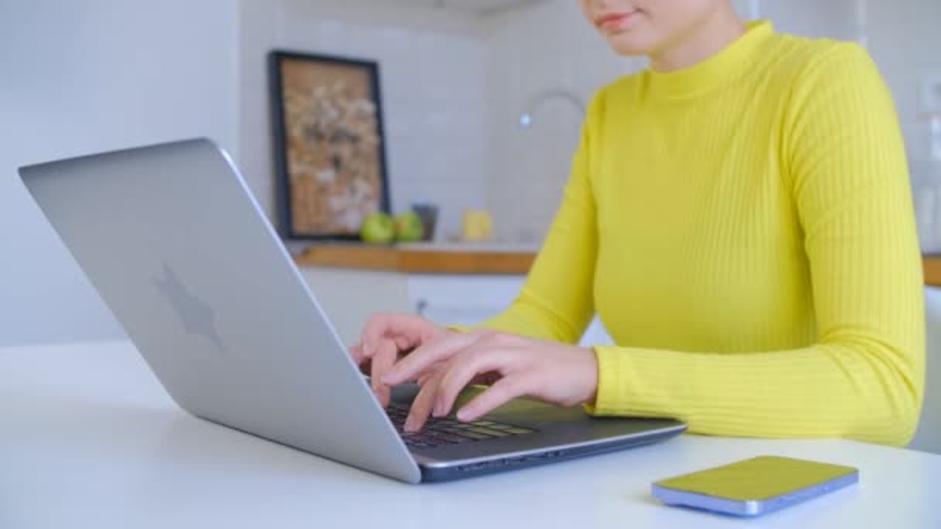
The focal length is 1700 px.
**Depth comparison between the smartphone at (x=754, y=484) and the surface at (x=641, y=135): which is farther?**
surface at (x=641, y=135)

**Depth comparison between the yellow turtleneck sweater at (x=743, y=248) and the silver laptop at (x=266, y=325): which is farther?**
yellow turtleneck sweater

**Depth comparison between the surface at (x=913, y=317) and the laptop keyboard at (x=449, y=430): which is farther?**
surface at (x=913, y=317)

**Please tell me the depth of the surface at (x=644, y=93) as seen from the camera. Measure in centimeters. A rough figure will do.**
179

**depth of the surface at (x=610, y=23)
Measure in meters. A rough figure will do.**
1.58

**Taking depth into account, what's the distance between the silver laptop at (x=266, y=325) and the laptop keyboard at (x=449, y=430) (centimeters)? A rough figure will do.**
18

